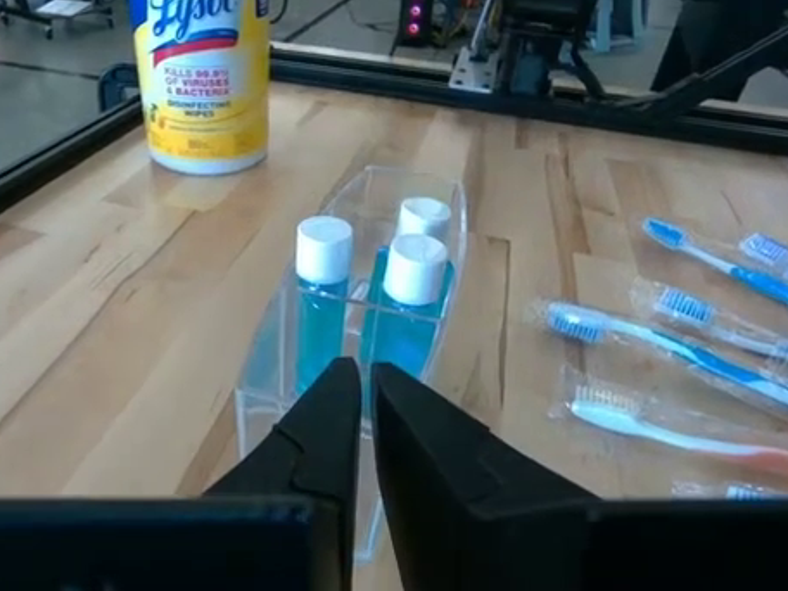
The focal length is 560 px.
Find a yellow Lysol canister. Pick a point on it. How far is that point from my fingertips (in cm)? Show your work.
Where the fingertips would meet: at (366, 383), depth: about 11.0 cm
Yellow Lysol canister: at (201, 64), depth: about 41.4 cm
Ahead = object depth - fingertip depth = 41.4 - 11.0 = 30.4 cm
Right of the fingertips: about -9.4 cm
Down from the fingertips: about -18.2 cm
Straight-line distance = sqrt(ahead^2 + right^2 + down^2) = sqrt(30.4^2 + (-9.4)^2 + (-18.2)^2) = 36.7 cm
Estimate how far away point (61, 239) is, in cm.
38.2
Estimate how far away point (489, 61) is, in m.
0.652
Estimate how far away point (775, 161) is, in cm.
56.4
